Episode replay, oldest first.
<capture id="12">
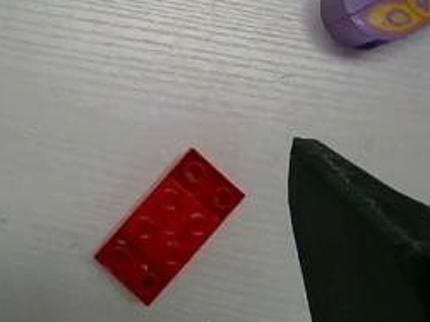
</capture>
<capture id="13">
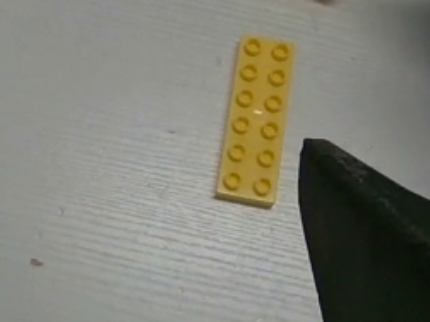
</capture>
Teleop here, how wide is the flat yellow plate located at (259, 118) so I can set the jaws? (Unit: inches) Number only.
1.3
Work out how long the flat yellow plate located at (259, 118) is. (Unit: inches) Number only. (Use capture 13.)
3.8
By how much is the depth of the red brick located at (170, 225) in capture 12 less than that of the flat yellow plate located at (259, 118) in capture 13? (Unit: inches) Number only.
3.4
